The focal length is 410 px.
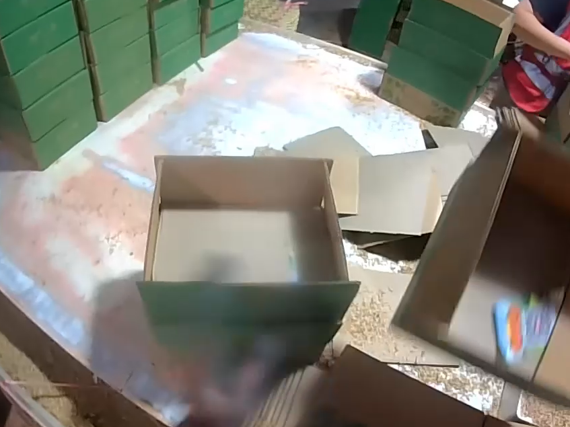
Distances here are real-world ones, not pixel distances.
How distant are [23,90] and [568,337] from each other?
0.977 metres

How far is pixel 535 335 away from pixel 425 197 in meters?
0.466

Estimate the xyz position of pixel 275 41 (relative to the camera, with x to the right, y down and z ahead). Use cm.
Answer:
(-3.2, -59.3, 134.4)

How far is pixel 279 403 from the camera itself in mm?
542

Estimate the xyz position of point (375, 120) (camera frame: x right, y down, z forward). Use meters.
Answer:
(0.248, -0.258, 1.105)

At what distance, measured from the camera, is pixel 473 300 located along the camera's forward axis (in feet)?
1.177

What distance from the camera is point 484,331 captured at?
35.4 cm

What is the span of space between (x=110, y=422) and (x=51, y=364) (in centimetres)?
18.3

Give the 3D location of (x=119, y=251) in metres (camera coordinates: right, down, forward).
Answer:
(-0.316, 0.073, 0.743)

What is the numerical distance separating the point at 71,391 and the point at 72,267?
248 mm

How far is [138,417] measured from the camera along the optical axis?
677 mm

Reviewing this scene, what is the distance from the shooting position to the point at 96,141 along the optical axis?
93.6 cm

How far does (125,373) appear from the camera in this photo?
58.9 centimetres

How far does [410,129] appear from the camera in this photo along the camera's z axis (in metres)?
1.096

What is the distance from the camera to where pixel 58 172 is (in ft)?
2.831

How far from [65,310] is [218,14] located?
937 millimetres

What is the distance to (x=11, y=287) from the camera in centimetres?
65.4
